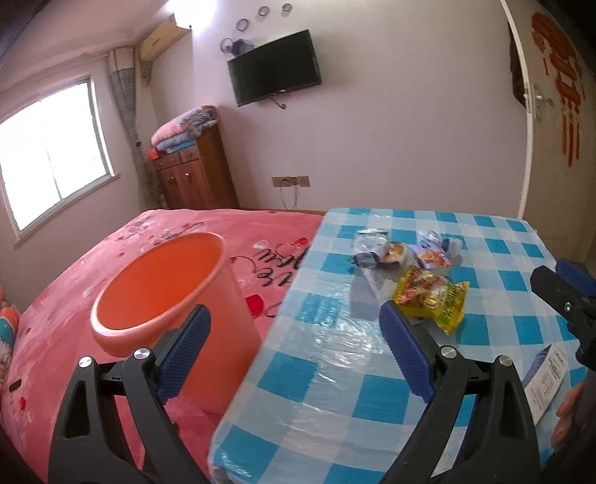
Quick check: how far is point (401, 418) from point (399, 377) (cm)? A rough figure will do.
5
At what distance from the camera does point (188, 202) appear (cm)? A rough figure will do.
216
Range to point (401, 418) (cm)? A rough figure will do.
17
